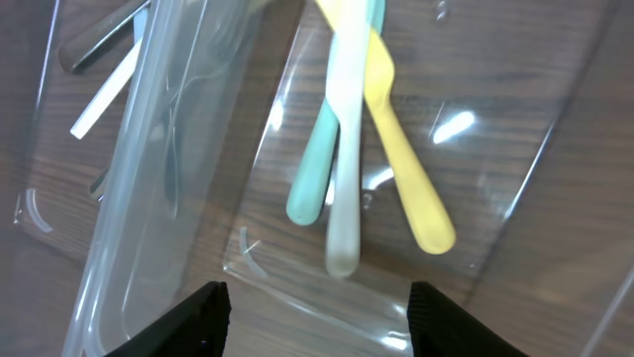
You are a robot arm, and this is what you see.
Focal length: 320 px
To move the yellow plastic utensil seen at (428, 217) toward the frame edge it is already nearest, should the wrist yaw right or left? Left.
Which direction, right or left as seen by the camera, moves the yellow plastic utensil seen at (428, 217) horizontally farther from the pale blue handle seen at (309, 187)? Right.
